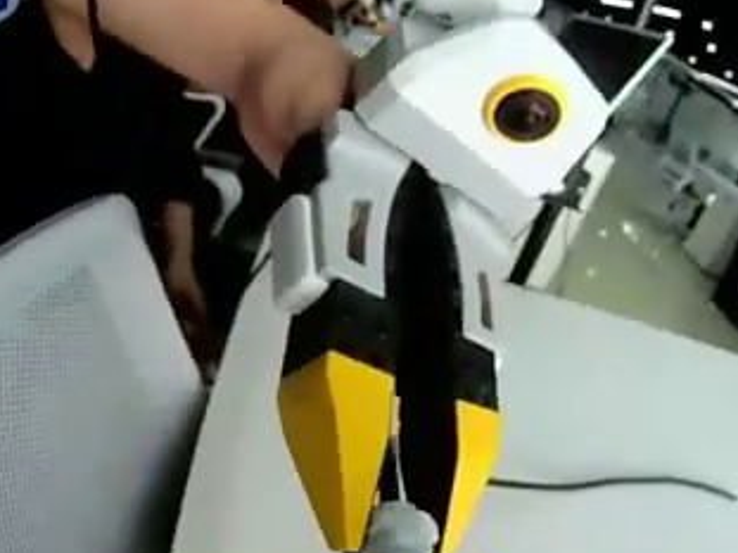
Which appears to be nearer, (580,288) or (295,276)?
(295,276)

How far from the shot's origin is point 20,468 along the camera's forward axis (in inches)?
8.13

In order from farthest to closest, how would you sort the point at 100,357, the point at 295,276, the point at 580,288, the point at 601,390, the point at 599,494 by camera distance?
the point at 580,288
the point at 601,390
the point at 599,494
the point at 100,357
the point at 295,276

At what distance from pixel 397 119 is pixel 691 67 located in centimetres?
610.3

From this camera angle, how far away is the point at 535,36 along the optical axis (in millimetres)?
128

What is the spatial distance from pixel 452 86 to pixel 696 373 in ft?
2.25

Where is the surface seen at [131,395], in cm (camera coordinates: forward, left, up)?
(31.7, 16.7, -7.9)

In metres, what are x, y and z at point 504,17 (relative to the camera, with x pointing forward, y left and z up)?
(0.128, -0.038, 0.076)

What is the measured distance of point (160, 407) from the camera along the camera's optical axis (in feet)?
1.12

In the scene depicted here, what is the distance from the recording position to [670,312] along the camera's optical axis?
101.97 inches

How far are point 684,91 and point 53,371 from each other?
587.9 cm

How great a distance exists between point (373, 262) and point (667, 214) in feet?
15.24

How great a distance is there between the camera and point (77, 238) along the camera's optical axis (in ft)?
0.86

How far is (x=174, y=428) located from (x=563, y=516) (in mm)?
319

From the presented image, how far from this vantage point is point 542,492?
0.37 metres

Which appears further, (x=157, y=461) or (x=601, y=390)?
(x=601, y=390)

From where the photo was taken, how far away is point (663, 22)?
426.2 cm

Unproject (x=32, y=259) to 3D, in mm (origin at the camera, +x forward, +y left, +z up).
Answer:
(231, 184, 15)

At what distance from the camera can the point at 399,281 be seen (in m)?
0.16

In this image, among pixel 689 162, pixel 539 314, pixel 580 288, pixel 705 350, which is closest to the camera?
pixel 539 314

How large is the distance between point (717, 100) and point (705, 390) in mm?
5235

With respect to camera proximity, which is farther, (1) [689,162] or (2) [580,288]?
(1) [689,162]

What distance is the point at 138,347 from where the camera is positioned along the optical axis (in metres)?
0.33
